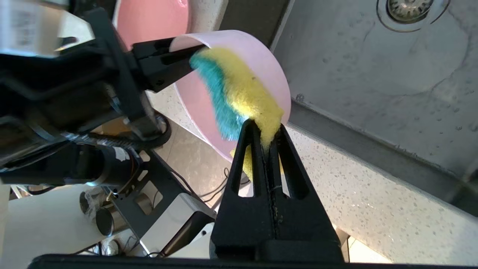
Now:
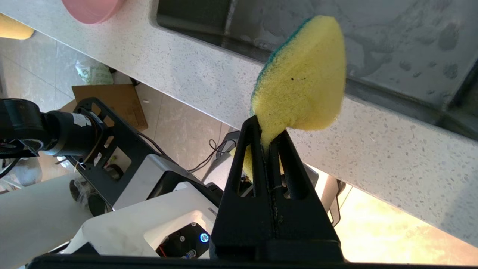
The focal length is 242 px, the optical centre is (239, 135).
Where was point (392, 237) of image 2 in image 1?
out of view
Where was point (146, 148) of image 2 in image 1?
[178, 186]
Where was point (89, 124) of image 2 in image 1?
[128, 158]
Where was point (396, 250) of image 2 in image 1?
out of view
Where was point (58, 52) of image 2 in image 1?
hidden
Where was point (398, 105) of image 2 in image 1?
[421, 172]
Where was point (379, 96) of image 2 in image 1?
[402, 160]
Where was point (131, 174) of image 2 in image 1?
[162, 210]
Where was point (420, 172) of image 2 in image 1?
[447, 252]
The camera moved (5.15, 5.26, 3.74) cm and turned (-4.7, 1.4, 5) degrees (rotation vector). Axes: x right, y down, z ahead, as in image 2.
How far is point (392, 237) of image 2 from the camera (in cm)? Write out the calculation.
Match in image 1: out of view, so can't triangulate
Depth by eye ≈ 107.9 cm
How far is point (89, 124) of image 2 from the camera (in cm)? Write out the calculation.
Match in image 1: (128, 158)
Lens distortion: small
Without the rotation = (128, 158) rotated by (4.7, -1.4, -5) degrees = (123, 148)
Disparity in x = 123 - 89 = 34 px
Pixels from centre = 123 - 239 = -116 px
Depth = (focal length × move right - pixels from centre × move ahead) / disparity = (242 × 5.15 - (-116) × 3.74) / 34 = (1246.3 - (-433.84)) / 34 = 1680.14 / 34 = 49.4 cm
